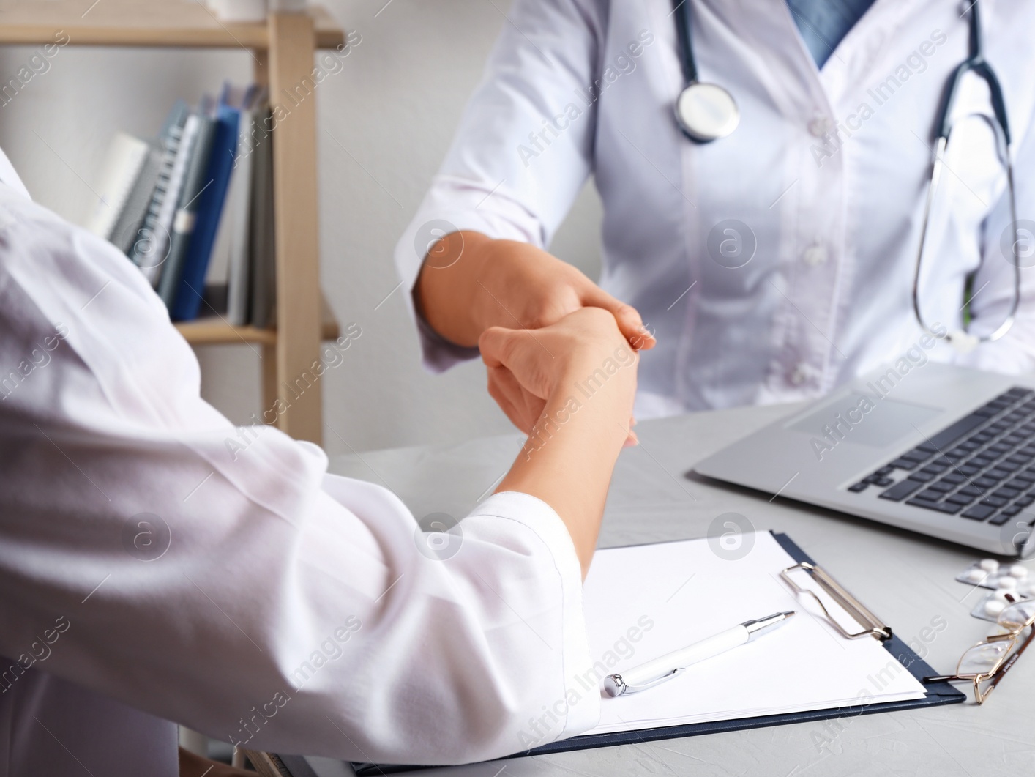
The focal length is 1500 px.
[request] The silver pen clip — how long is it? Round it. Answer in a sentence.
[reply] That's around 5 centimeters.
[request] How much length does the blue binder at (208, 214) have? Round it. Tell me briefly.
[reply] Approximately 26 centimeters.
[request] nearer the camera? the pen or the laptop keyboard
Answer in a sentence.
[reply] That's the pen.
